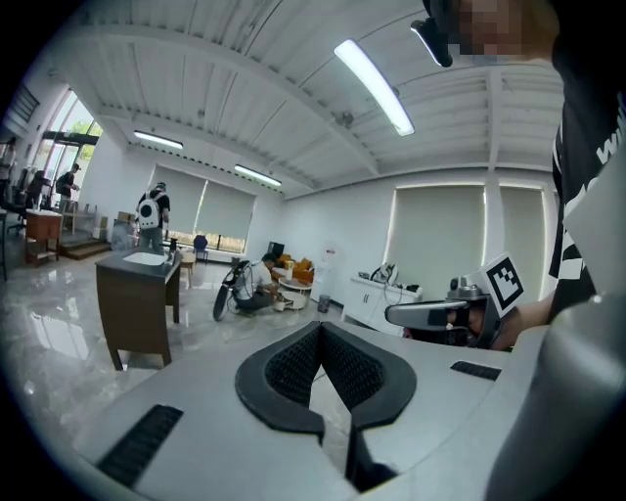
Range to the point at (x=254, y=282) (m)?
1.73 meters

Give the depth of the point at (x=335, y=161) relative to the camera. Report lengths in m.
2.74 meters

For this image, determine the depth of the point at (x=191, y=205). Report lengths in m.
3.59 meters

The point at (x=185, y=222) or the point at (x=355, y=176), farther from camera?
The point at (x=185, y=222)

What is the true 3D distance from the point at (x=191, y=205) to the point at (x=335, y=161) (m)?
4.31 meters

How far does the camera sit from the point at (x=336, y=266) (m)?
3.19 meters

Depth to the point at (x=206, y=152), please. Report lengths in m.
2.74 meters

